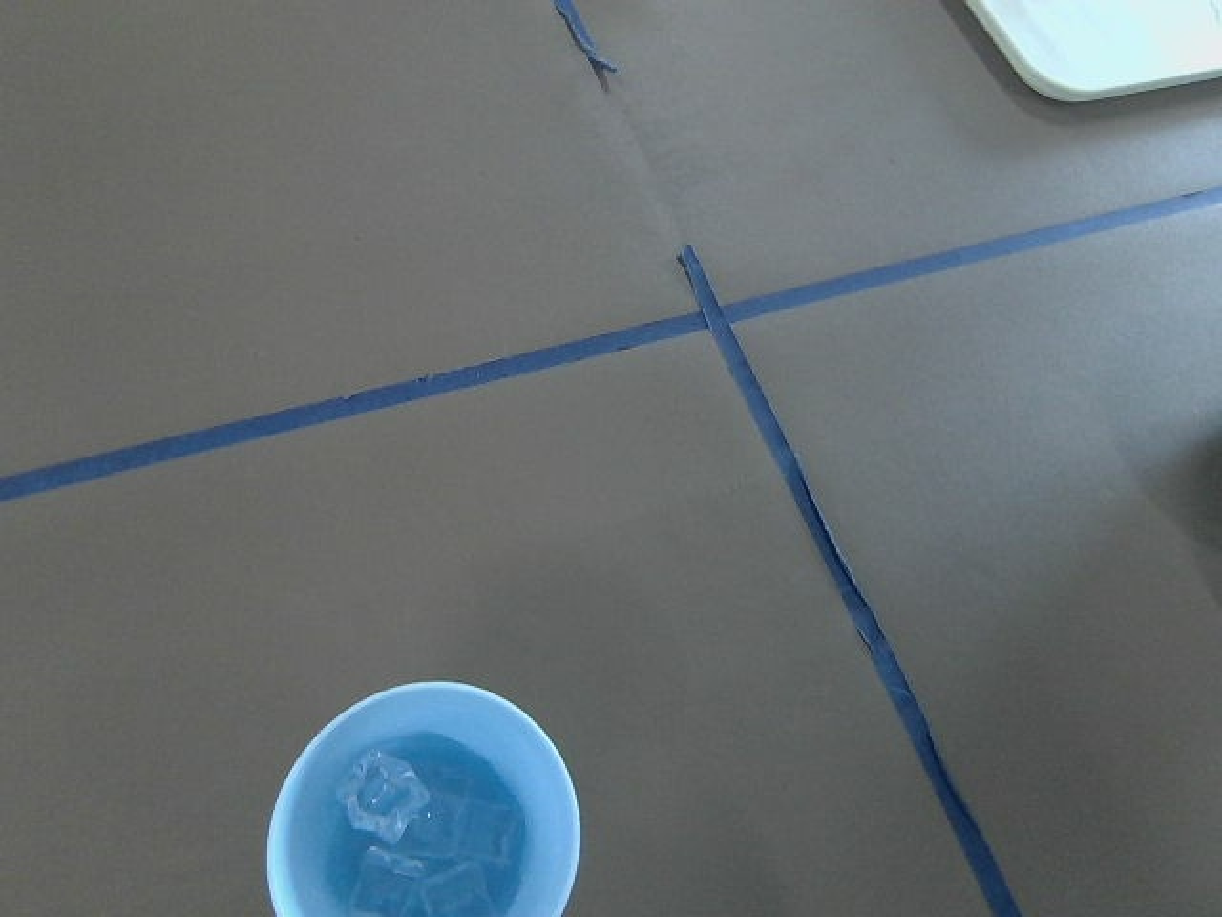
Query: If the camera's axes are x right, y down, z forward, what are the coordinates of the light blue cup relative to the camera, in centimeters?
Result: [-4.1, 7.0, 24.8]
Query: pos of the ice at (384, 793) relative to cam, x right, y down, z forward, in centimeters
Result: [-6.7, 9.8, 26.3]
